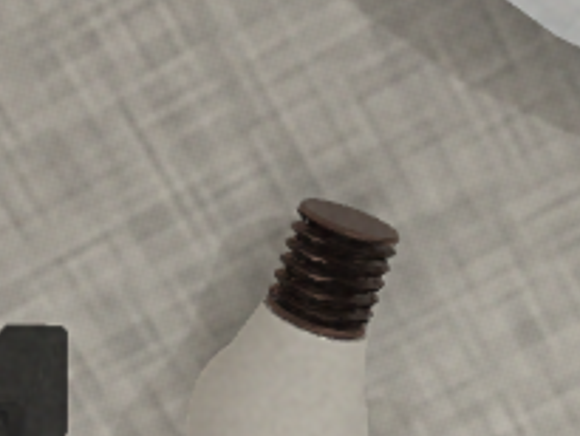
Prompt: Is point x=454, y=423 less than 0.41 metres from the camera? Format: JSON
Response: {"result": true}

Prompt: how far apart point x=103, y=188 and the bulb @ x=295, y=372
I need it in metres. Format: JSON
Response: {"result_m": 0.046}

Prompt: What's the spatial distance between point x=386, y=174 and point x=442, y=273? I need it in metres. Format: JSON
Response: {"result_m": 0.020}

